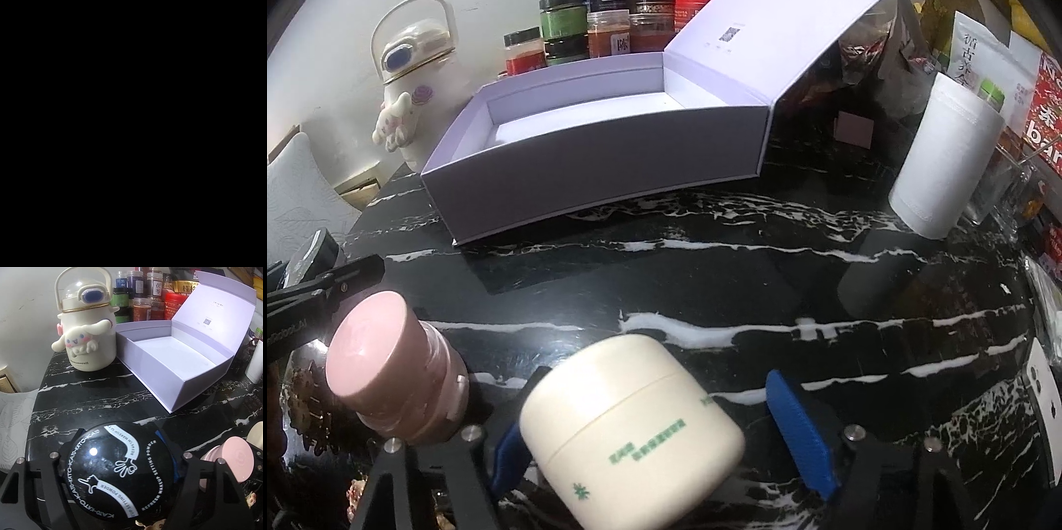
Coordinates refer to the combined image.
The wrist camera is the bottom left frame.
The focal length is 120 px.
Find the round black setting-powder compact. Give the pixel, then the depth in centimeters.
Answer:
[117, 471], 6.2 centimeters

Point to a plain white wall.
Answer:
(14, 307)

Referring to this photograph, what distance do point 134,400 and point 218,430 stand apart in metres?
0.141

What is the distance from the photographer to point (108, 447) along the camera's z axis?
0.235ft

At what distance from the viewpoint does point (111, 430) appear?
80mm

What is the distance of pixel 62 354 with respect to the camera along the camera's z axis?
0.273 metres

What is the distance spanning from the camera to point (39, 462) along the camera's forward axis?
60 millimetres

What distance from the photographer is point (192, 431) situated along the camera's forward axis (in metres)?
0.152

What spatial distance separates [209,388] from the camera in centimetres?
20.8

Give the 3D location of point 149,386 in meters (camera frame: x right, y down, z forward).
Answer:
(0.029, -0.019, 0.192)

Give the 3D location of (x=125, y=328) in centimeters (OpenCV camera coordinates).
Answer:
(-1.2, -17.2, 27.4)

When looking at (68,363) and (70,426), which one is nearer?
(70,426)

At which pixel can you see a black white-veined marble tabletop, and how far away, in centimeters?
(105, 396), 18.7 centimeters

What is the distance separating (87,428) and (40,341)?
55.5cm

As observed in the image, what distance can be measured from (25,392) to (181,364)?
803 millimetres

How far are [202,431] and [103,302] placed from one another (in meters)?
0.233

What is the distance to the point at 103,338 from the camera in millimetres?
172

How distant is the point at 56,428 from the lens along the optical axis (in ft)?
0.478

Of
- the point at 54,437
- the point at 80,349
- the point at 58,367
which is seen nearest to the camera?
the point at 54,437

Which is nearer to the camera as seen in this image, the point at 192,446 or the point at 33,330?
the point at 192,446
